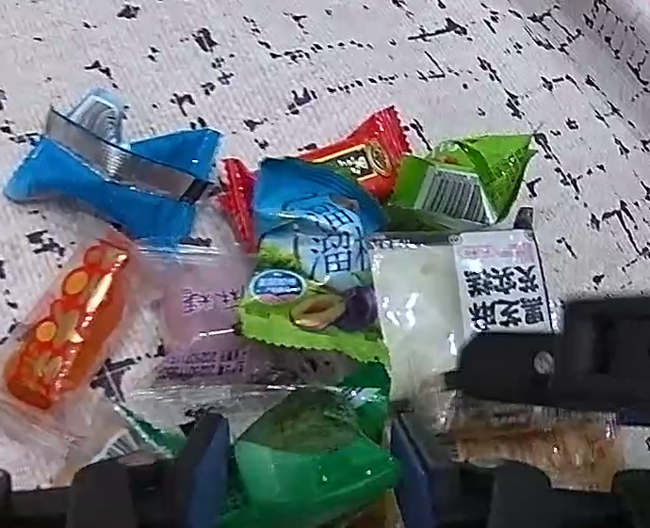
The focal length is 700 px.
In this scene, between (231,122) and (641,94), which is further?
(641,94)

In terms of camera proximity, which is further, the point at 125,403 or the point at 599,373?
the point at 125,403

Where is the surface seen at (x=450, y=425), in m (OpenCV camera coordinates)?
(0.035, 0.045, 0.189)

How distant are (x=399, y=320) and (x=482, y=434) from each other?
41 millimetres

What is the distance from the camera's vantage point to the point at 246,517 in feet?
0.493

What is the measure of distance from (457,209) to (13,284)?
0.137m

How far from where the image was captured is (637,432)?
229 mm

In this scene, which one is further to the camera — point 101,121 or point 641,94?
point 641,94

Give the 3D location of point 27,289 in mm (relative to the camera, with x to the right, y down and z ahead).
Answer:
(-88, 7, 194)

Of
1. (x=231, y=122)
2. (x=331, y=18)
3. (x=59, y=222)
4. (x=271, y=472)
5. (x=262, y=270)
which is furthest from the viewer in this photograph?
(x=331, y=18)

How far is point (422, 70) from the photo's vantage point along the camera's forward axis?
27.9 cm

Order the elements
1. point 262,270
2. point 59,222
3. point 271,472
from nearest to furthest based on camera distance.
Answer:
point 271,472
point 262,270
point 59,222

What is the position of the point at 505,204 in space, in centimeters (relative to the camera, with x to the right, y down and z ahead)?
(5.8, -1.9, 22.2)

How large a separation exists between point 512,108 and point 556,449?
153mm

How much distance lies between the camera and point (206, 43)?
250 mm

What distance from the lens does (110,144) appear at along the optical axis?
0.190 m

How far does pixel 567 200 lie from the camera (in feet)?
0.894

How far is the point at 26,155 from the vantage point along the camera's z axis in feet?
0.693

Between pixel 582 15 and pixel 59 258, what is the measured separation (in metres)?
0.261

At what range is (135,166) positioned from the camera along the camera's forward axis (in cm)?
19.5

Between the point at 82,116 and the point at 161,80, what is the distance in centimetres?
4.9

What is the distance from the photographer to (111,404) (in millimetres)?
187

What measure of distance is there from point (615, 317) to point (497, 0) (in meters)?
0.246
